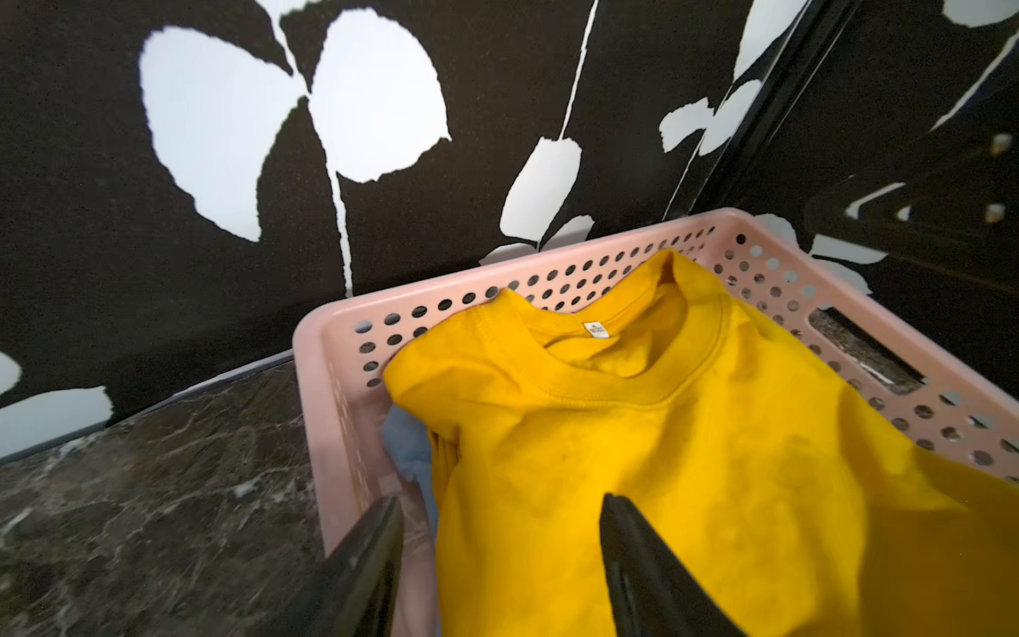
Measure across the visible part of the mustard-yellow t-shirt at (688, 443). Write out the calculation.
Physical span ≈ 28.3 cm
Opposite edges: (386, 443), (913, 443)
Apparent span = 913 - 386 = 527 px
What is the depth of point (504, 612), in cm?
12.7
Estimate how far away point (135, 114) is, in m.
0.151
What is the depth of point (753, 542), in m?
0.164
